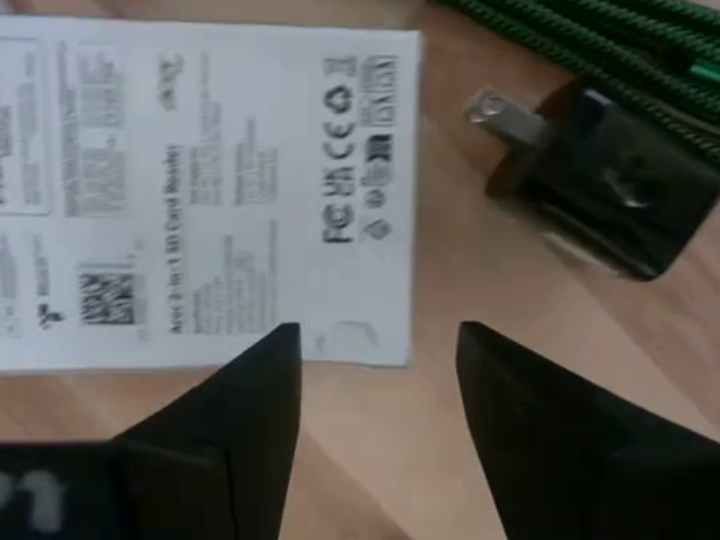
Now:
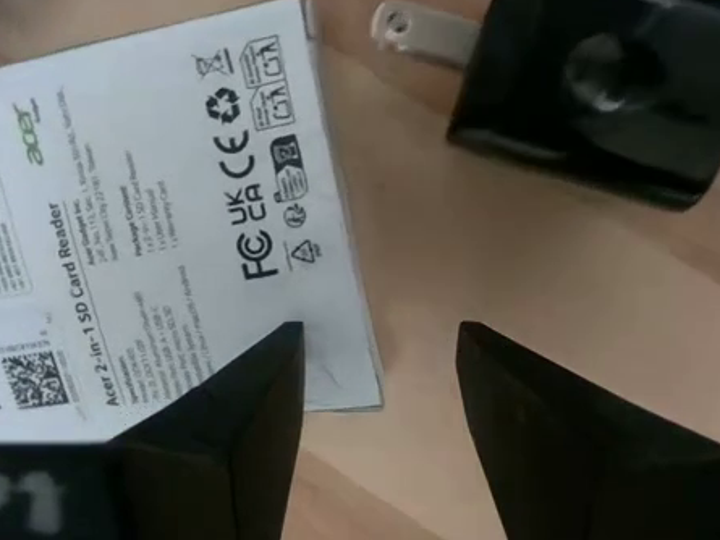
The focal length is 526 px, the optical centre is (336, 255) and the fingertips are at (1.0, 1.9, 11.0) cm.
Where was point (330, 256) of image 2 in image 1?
[396, 236]
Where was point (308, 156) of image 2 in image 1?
[397, 153]
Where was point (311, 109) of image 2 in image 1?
[408, 118]
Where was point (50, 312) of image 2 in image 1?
[141, 239]
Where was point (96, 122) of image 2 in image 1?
[230, 87]
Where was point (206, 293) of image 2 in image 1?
[288, 247]
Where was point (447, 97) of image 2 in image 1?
[489, 161]
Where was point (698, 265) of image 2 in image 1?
[625, 327]
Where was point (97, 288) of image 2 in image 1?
[192, 225]
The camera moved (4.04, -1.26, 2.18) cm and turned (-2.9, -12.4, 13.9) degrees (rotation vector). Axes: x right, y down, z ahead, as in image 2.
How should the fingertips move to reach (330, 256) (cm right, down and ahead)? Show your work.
In image 1: (396, 236)
Lens distortion: small
Without the rotation = (396, 236) rotated by (2.9, 12.4, -13.9) degrees = (505, 179)
Shift in x = 505 - 330 = 175 px
Pixels from centre = 505 - 336 = 169 px
Depth = (focal length * move right - pixels from centre * move ahead) / shift = (526 * 4.04 - 169 * 2.18) / 175 = (2125.04 - 368.42) / 175 = 1756.62 / 175 = 10.0 cm
Right of the camera = (x - centre x) * depth / focal length = (330 - 336) * 10.0 / 526 = -0.1 cm
Down from the camera = (y - centre y) * depth / focal length = (256 - 255) * 10.0 / 526 = 0.0 cm
Offset = (right, down, depth) - fingertips = (-0.1, 0.0, 10.0) - (1.0, 1.9, 11.0) = (-1.1, -1.9, -1.0) cm
Between the fingers? no
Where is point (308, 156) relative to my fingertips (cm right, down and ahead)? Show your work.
In image 1: (397, 153)
Lens distortion: small
Without the rotation = (397, 153) rotated by (2.9, 12.4, -13.9) degrees = (486, 93)
Shift in x = 486 - 308 = 178 px
Pixels from centre = 486 - 336 = 150 px
Depth = (focal length * move right - pixels from centre * move ahead) / shift = (526 * 4.04 - 150 * 2.18) / 178 = (2125.04 - 327) / 178 = 1798.04 / 178 = 10.1 cm
Right of the camera = (x - centre x) * depth / focal length = (308 - 336) * 10.1 / 526 = -0.5 cm
Down from the camera = (y - centre y) * depth / focal length = (156 - 255) * 10.1 / 526 = -1.9 cm
Offset = (right, down, depth) - fingertips = (-0.5, -1.9, 10.1) - (1.0, 1.9, 11.0) = (-1.5, -3.8, -0.9) cm
Between the fingers? no
